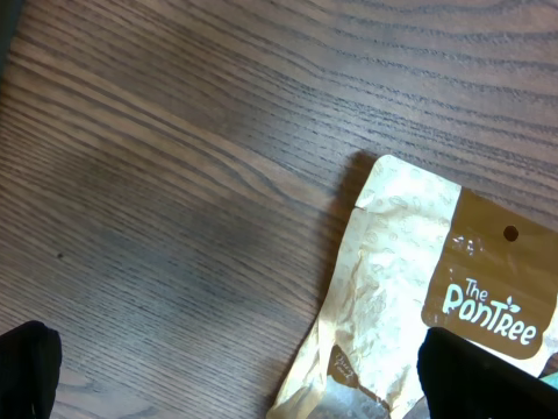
Lining my fingers up with the tan Pantree snack bag at <449, 263> takes a sideways move of 10 centimetres to the right.
Looking down the gripper's axis, the fingertips are behind the tan Pantree snack bag at <449, 263> by 7 centimetres.
